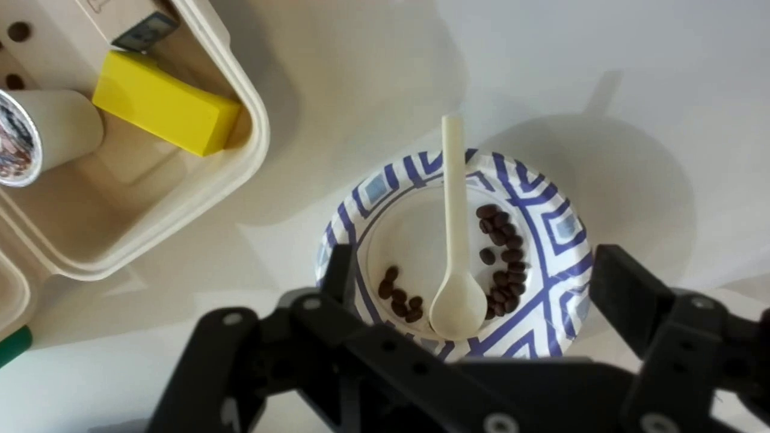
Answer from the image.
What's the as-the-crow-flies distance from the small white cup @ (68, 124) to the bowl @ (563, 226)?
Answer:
It comes to 26.4 cm.
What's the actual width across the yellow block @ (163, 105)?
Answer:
Best guess: 3.1 cm.
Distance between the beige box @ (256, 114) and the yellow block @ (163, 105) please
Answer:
It's about 5.0 cm.
